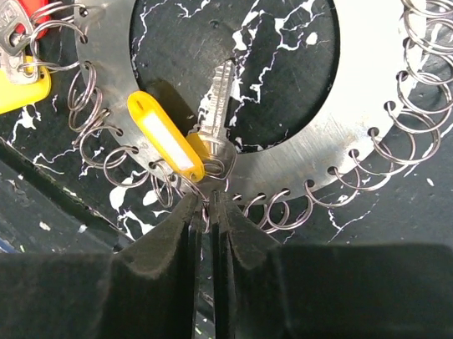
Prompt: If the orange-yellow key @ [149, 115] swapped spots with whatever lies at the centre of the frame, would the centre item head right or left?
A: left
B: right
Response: A: left

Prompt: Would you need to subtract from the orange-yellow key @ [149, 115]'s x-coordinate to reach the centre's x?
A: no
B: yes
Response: A: no

